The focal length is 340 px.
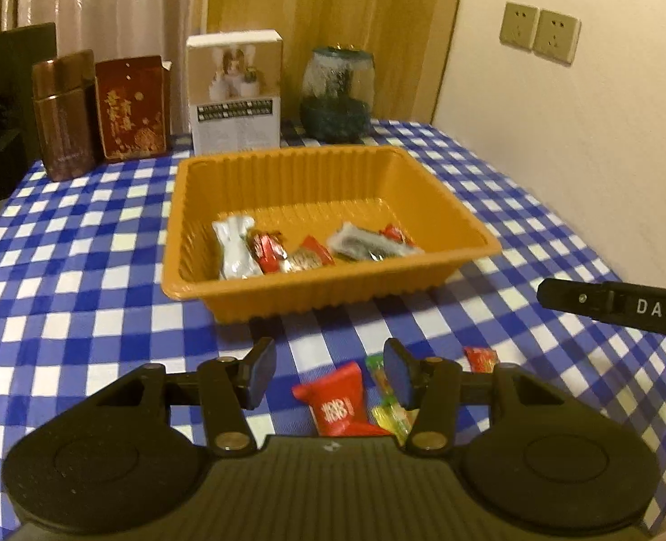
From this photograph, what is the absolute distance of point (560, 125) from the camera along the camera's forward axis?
423 mm

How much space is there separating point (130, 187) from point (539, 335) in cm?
52.2

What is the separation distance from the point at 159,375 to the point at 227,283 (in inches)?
5.04

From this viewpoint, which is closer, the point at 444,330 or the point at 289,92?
the point at 444,330

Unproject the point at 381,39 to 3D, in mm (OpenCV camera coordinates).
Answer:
(95, -452, 544)

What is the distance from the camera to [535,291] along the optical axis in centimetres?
33.0

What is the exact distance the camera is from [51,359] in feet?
0.64

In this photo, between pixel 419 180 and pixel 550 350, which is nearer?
pixel 550 350

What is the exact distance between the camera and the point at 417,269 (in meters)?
0.27

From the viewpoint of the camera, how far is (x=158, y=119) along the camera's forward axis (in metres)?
0.42

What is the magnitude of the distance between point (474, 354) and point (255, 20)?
22.94 inches

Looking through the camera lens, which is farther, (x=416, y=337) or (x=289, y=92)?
(x=289, y=92)

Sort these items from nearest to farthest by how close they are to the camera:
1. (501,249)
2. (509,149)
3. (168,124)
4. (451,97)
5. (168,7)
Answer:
1. (501,249)
2. (168,124)
3. (509,149)
4. (451,97)
5. (168,7)

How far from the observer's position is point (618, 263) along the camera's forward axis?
0.37 m

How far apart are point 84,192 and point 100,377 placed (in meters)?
0.31

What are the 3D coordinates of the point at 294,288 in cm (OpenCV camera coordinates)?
(-2.8, 1.3, 23.8)

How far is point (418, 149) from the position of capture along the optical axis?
0.58 m

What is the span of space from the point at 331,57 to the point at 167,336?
453 millimetres

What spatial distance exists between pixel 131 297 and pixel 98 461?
25.5cm

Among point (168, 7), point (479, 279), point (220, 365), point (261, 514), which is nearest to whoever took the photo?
point (261, 514)

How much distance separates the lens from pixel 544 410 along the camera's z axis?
63 millimetres

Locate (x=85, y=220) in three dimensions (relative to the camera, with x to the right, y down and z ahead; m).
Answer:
(-0.301, -0.059, 0.326)

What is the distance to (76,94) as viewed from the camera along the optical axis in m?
0.33
